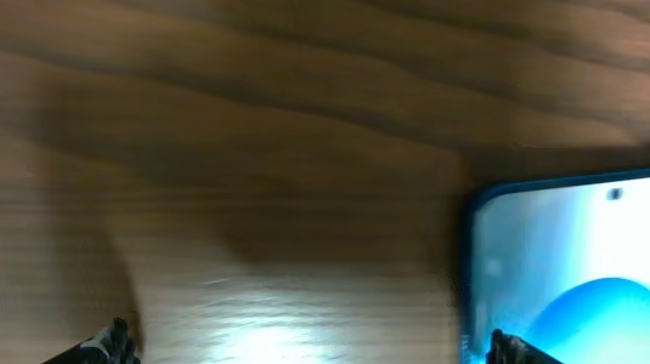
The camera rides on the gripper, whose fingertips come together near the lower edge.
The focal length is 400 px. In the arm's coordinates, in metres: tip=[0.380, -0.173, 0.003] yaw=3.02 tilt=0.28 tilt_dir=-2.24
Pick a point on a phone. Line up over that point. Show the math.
Phone: at (582, 254)
Going straight down, the gripper lands at: (304, 334)
Error right in the image ≈ 0.071 m
Error up in the image ≈ 0.023 m
Image right, in the arm's axes = (cos(yaw), sin(yaw)) = (cos(3.02), sin(3.02)) = (-0.993, 0.121)
Image up, in the arm's axes = (-sin(yaw), cos(yaw)) = (-0.121, -0.993)
Move = error right * image right + error up * image up = 0.071 * (-0.993, 0.121) + 0.023 * (-0.121, -0.993) = (-0.073, -0.014) m
Target = tip + move = (0.380, -0.173) + (-0.073, -0.014) = (0.307, -0.187) m
Distance to move = sqrt((-0.073)^2 + (-0.014)^2) = 0.074 m
Lined up before the move (within 0.02 m)? 0.074 >= 0.02, so no
